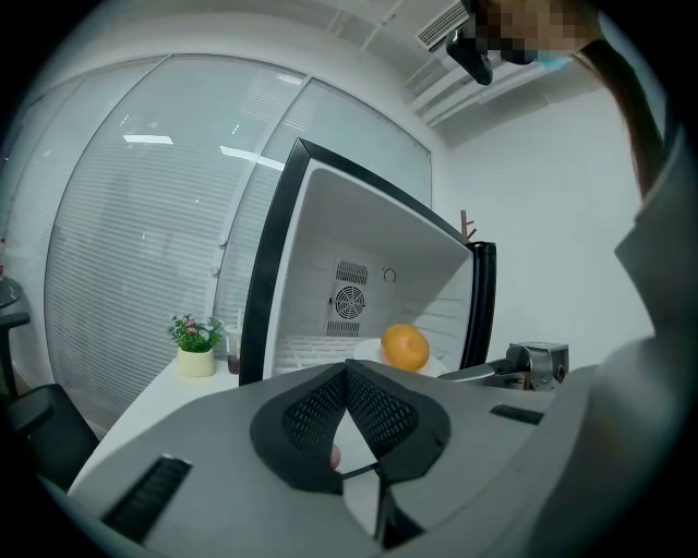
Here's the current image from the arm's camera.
> Depth estimate for the surface at (336, 190), please. Reply in plain English.
The surface at (336, 190) lies at roughly 7.5 inches from the camera.
> Which lies at the greater depth: the surface at (310, 263) or the surface at (365, 226)? Reply in plain English.
Of the two, the surface at (310, 263) and the surface at (365, 226), the farther is the surface at (310, 263).
> Compute the norm of the vector from the surface at (336, 190) to the surface at (365, 226). Reply in plain English.
The segment joining the surface at (336, 190) and the surface at (365, 226) has a length of 3.9 inches.
> At what distance from the camera does the surface at (240, 375) appear? Reply in plain English.
Looking through the camera, the surface at (240, 375) is about 4.7 inches away.
> Could you estimate how far the surface at (302, 144) is from the camera? Reply in plain English.
From the lens, the surface at (302, 144) is about 5.8 inches away.
